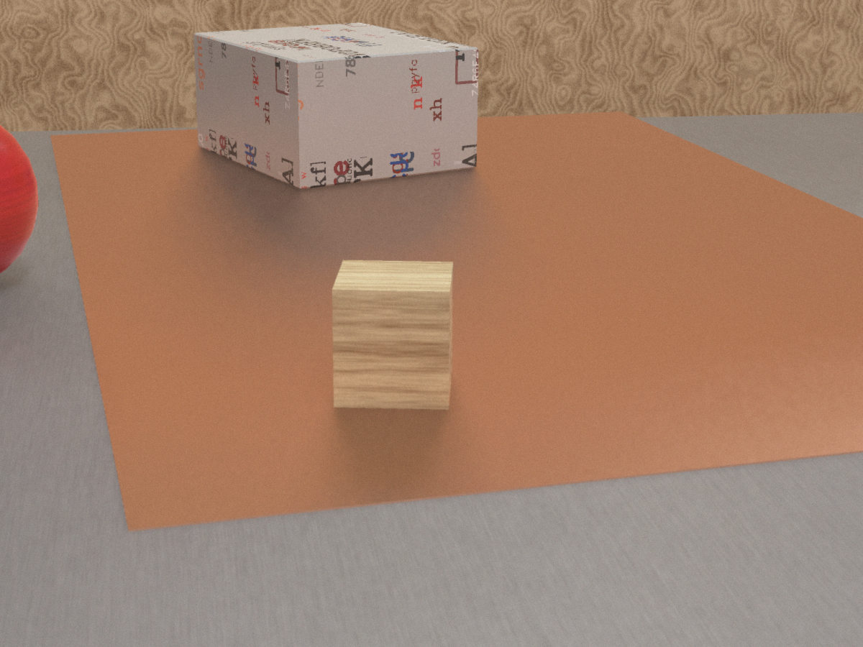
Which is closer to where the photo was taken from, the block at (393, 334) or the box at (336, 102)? block
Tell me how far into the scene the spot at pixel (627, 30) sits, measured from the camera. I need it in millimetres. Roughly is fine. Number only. 987
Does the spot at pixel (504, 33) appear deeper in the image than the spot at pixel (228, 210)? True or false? True
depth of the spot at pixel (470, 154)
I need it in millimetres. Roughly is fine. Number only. 700
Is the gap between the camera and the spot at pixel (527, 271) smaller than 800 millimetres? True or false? True
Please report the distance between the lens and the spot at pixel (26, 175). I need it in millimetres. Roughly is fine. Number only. 502
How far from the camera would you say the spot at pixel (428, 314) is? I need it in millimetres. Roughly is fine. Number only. 399
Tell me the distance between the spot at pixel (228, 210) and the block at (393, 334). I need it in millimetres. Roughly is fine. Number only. 237
